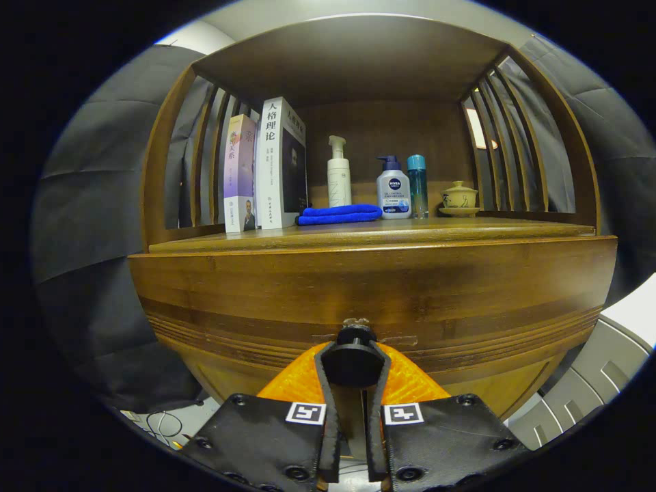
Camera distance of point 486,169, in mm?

~379 mm

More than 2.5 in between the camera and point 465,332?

yes

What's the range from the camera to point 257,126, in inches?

~14.0 in

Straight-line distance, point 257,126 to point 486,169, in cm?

~49.2 cm

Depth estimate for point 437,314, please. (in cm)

~15.0 cm

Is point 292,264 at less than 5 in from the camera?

no

